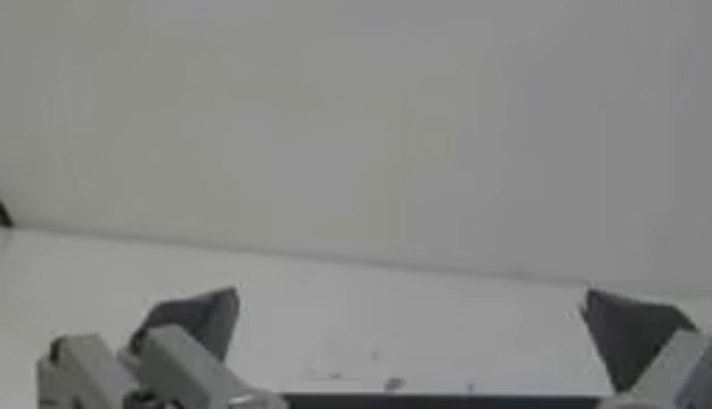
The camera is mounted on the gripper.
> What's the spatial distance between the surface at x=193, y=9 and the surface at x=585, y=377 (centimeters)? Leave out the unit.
33
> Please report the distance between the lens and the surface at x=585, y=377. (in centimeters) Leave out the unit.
48
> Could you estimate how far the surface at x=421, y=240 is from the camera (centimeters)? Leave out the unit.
60
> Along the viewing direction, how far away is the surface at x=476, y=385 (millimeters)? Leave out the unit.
470
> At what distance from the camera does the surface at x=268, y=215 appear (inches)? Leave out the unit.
24
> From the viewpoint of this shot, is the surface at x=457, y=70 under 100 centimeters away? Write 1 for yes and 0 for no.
1
